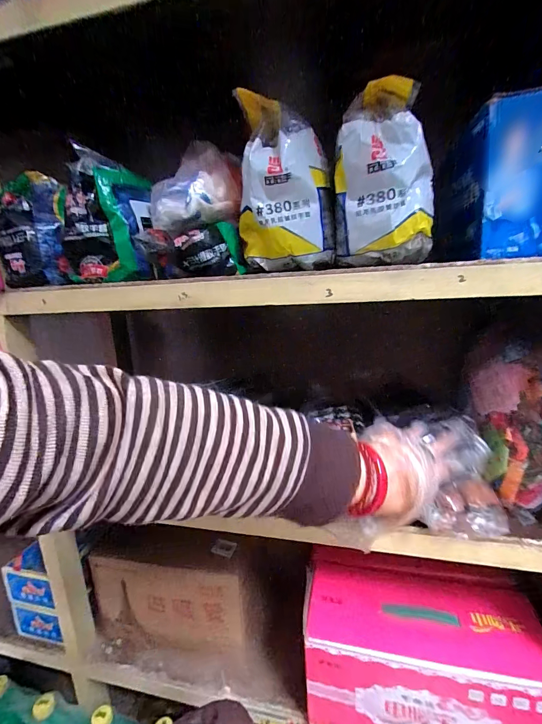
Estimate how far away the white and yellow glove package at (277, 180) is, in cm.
39.5
